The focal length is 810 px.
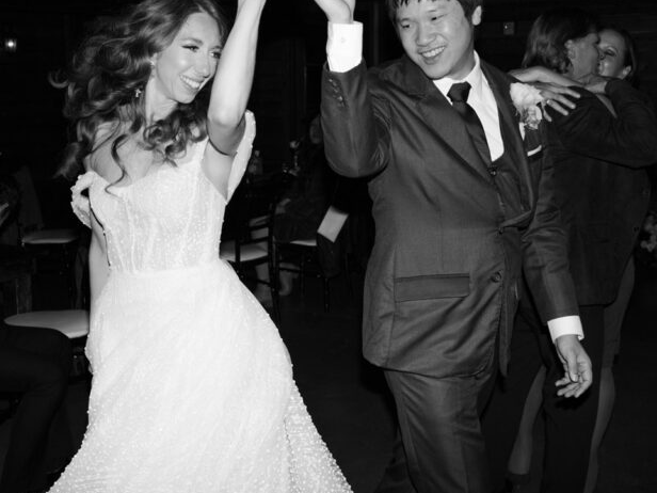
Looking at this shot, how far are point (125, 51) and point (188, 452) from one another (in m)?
1.05

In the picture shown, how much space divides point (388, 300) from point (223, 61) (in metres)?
0.77

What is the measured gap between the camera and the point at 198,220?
6.67ft

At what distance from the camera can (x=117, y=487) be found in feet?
6.41

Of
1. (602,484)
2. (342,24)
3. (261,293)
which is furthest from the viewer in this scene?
(261,293)

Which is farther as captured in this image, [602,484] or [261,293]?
[261,293]

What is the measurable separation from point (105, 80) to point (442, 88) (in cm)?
93

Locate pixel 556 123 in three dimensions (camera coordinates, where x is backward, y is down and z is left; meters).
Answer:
(-2.66, -0.40, -0.73)

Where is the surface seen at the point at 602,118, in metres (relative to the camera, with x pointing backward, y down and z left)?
(-2.65, -0.41, -0.88)

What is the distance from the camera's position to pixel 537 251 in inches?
91.0

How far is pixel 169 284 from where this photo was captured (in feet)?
6.72

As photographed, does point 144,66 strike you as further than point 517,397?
No

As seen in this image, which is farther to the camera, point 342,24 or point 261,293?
point 261,293

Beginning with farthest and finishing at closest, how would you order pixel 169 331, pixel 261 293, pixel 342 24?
pixel 261 293 > pixel 169 331 > pixel 342 24

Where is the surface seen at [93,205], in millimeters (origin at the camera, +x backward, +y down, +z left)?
(-2123, -109, 624)

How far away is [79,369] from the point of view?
4.58 m

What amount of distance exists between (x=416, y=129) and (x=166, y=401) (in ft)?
2.99

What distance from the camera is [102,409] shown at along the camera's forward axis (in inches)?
80.0

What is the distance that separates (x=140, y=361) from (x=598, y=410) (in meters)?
1.86

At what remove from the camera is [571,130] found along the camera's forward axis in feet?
8.69

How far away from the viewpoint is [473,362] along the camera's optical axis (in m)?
2.12

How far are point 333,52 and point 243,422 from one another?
3.05 feet

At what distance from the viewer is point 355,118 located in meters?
1.77
